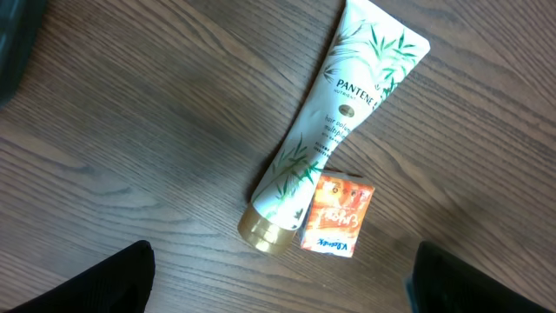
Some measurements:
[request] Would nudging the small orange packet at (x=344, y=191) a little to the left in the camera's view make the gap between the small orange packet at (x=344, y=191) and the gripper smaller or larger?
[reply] smaller
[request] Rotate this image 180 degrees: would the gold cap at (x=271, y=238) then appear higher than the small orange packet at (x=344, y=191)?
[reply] yes
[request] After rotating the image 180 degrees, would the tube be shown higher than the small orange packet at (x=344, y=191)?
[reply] no
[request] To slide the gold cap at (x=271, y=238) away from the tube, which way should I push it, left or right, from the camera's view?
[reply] left
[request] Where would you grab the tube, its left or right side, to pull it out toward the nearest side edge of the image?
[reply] right
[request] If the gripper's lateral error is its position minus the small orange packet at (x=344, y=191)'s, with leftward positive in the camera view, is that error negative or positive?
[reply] positive
